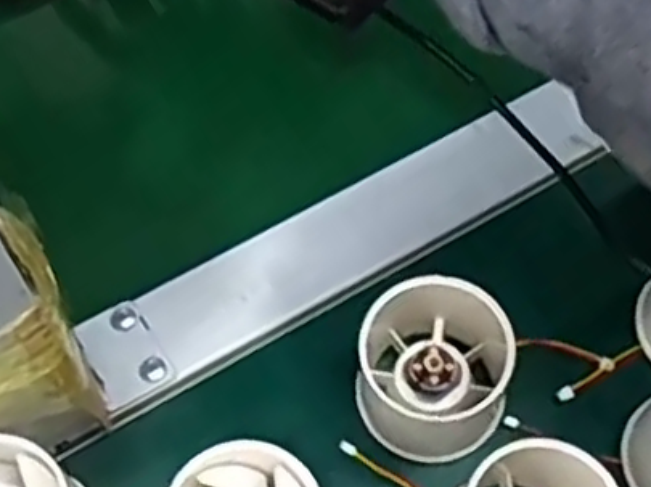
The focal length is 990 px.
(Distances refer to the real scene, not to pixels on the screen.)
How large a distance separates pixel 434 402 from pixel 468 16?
0.133 meters

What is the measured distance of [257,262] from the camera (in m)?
0.398

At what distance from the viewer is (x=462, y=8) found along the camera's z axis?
1.074 ft

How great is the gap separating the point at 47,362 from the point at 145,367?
0.081m

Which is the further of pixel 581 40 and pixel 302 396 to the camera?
pixel 302 396

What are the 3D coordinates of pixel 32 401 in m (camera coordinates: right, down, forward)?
(-0.094, 0.051, 0.314)

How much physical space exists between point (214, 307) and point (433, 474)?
107mm

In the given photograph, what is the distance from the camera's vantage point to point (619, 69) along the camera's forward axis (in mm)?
290

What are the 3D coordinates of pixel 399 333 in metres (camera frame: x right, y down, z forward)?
(0.028, 0.034, 0.372)

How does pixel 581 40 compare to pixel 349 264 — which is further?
pixel 349 264

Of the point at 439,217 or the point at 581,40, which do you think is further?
the point at 439,217

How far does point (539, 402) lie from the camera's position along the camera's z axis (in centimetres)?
37.3

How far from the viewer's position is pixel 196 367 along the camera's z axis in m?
0.378

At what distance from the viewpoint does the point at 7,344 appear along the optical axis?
0.934 feet

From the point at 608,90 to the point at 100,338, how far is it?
21.0 cm

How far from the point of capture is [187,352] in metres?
0.382

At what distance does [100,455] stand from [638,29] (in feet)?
0.764

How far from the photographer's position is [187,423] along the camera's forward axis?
1.210 ft

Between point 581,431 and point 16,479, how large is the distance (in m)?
0.203

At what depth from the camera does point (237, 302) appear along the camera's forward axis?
391 mm

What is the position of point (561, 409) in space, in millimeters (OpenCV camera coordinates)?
(89, 62, 370)
